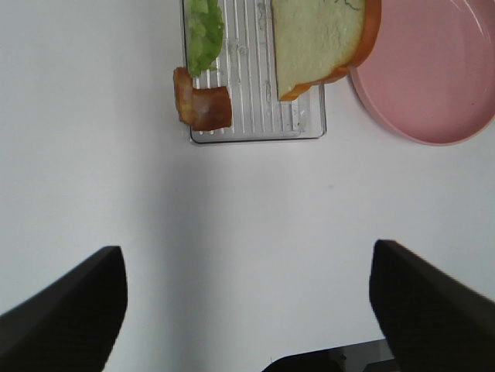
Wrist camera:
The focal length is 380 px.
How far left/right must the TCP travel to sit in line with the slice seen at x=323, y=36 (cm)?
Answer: 7.0 cm to the right
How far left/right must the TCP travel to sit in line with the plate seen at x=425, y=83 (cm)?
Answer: 21.6 cm to the right
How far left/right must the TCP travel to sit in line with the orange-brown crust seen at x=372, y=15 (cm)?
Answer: 9.7 cm to the right
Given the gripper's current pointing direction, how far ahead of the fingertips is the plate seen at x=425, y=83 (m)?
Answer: 0.352 m
